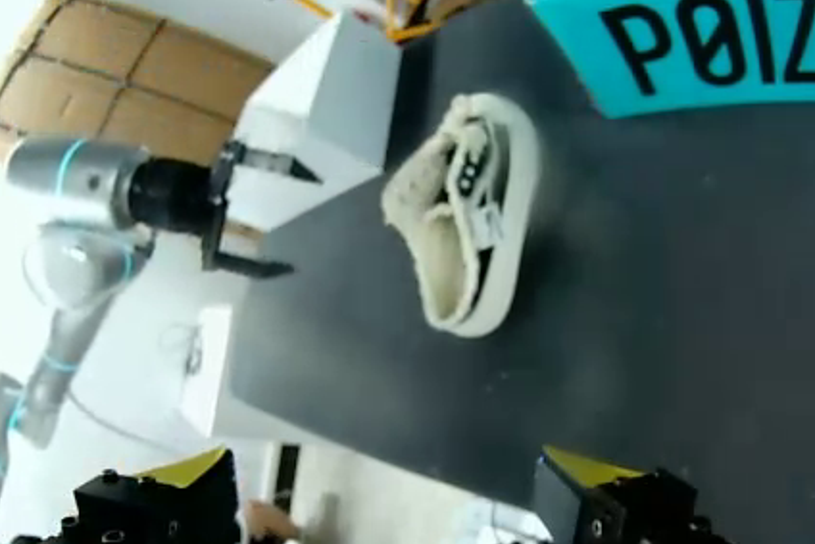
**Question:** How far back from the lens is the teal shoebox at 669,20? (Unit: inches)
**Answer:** about 7.0 in

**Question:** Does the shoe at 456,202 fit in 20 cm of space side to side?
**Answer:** yes

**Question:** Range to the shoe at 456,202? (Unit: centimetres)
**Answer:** about 31.7 cm

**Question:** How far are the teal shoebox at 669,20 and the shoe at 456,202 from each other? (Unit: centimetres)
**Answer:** about 23.3 cm

